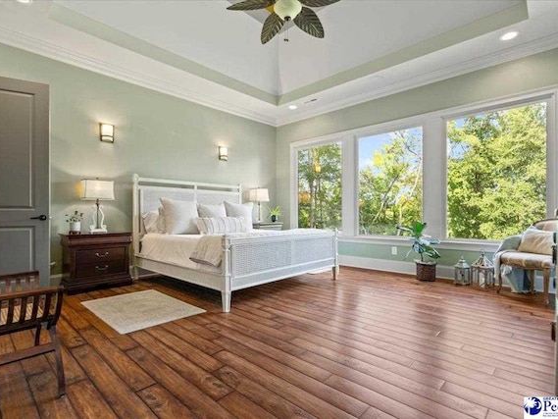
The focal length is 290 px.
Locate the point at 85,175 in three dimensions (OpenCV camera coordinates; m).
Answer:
(-2.67, -0.47, 4.01)

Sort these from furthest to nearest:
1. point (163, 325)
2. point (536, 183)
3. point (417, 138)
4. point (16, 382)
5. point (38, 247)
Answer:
point (417, 138)
point (536, 183)
point (38, 247)
point (163, 325)
point (16, 382)

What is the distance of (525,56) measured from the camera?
3770 millimetres

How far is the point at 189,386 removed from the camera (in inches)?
65.9

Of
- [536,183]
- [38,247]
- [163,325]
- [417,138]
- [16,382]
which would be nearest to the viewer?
[16,382]

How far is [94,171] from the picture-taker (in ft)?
13.4

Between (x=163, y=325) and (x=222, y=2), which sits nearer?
(x=163, y=325)

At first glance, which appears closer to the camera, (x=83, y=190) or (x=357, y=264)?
(x=83, y=190)

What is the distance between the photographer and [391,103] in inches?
194

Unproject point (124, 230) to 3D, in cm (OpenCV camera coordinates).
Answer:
(-232, 31, 435)

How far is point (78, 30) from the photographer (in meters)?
3.37

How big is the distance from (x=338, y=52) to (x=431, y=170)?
2.34 m

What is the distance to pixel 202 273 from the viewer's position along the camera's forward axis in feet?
10.6

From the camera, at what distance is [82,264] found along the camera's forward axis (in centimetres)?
358

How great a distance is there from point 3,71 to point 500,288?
6.53 meters

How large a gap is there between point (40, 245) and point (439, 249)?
5214mm

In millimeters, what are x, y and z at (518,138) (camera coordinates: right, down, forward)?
(3176, -937, 3931)

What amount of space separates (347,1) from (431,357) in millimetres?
4386

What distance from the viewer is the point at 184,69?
4355mm

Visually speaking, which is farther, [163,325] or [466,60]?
[466,60]

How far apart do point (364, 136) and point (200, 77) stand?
2982 mm

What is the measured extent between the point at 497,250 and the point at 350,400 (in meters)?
3.23

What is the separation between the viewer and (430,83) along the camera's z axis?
4.53 meters
